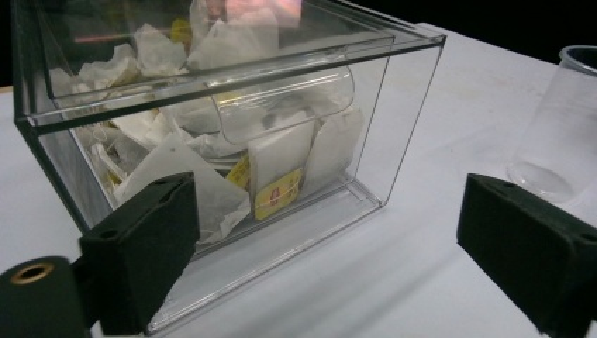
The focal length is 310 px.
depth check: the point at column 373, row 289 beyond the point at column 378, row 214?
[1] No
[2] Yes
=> 1
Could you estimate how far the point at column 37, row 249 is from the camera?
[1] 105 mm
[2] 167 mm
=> 2
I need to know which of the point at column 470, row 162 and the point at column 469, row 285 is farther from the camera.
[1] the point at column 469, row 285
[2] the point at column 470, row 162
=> 2
